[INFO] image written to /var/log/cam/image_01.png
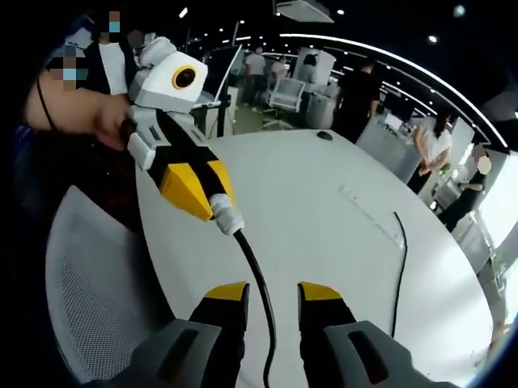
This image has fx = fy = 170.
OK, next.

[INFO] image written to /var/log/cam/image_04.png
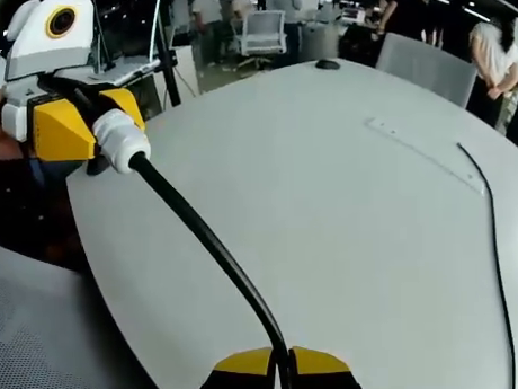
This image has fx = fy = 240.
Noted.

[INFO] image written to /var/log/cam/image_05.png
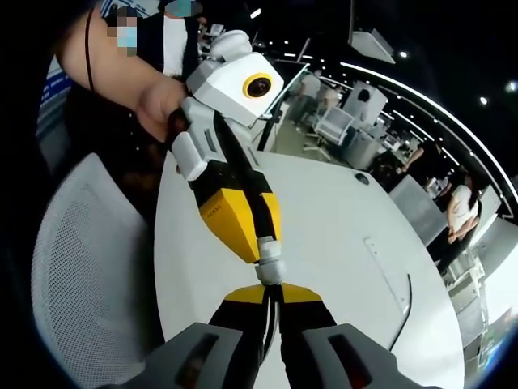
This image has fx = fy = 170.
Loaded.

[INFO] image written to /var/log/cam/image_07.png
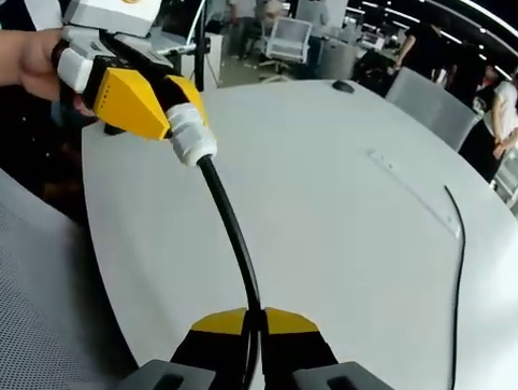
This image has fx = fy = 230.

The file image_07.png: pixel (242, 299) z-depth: 239 millimeters
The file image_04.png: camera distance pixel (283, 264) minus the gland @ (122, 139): 170 millimeters
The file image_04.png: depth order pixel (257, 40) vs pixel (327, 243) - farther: Pixel (257, 40)
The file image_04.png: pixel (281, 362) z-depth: 89 millimeters
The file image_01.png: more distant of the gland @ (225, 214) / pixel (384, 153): Pixel (384, 153)
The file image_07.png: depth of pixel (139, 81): 89 millimeters
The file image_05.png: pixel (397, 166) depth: 1894 millimeters
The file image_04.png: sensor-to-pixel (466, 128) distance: 527 millimeters
